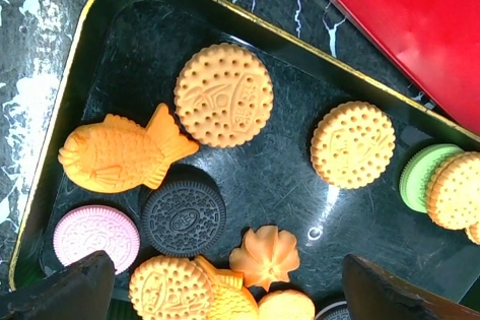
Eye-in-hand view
Q: Which direction, right or left, would a robot push the cookies to get it to the black gold-rimmed tray @ (61, 135)?
A: left
Q: Suppose the gripper extends 0.14 m forward. Do the fingertips end up short of the point level with the cookies? Reply YES or NO.
A: NO
